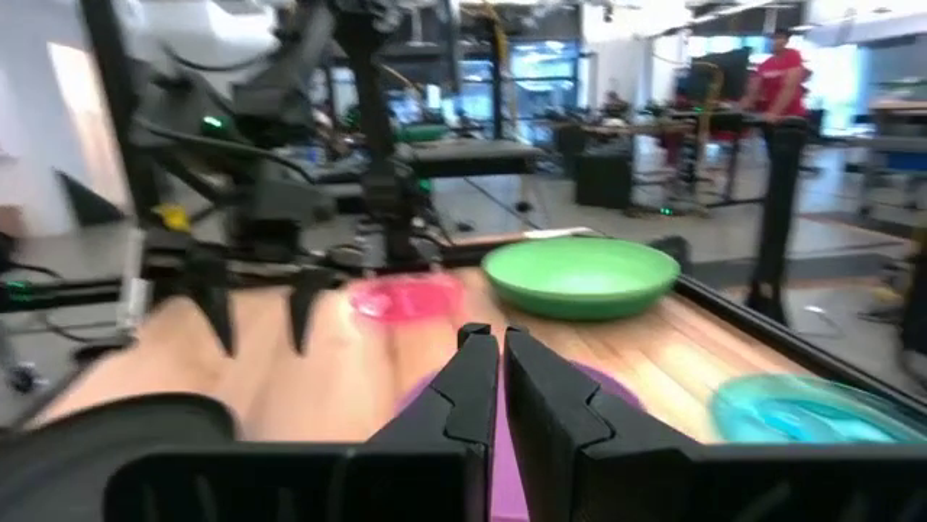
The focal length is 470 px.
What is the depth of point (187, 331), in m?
0.593
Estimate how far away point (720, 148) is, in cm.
477.3
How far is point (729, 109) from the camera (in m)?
4.191
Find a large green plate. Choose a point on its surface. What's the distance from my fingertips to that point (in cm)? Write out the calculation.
Where the fingertips would meet: at (506, 345), depth ≈ 10.9 cm
Large green plate: at (568, 277), depth ≈ 69.4 cm
Forward = object depth − fingertip depth = 69.4 − 10.9 = 58.5 cm
Right of the fingertips ≈ 14.8 cm
Down from the fingertips ≈ 0.0 cm
Distance = √(forward² + right² + down²) = √(58.5² + 14.8² + 0.0²) = 60.3 cm
